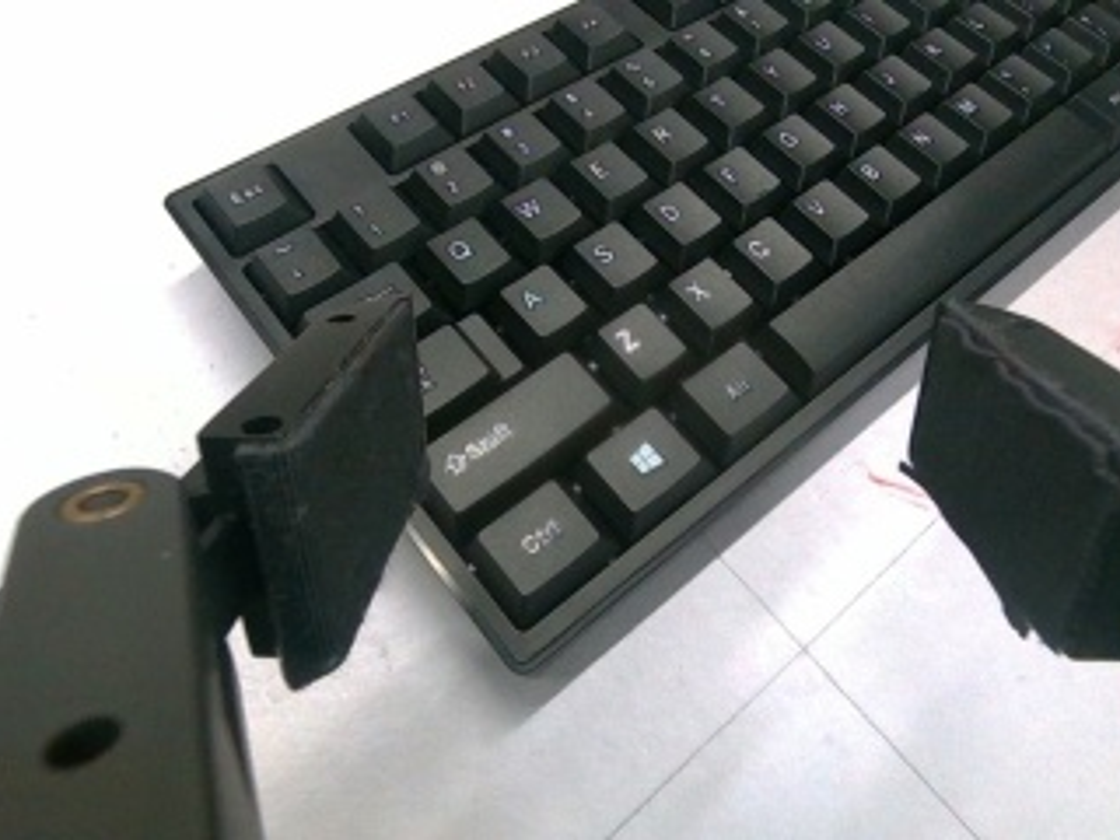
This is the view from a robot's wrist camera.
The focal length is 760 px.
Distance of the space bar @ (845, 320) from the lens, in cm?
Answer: 15.7 cm
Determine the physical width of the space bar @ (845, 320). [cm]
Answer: 1.7 cm
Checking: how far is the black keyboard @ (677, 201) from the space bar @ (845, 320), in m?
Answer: 0.045 m
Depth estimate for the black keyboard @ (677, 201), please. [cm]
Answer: 16.6 cm
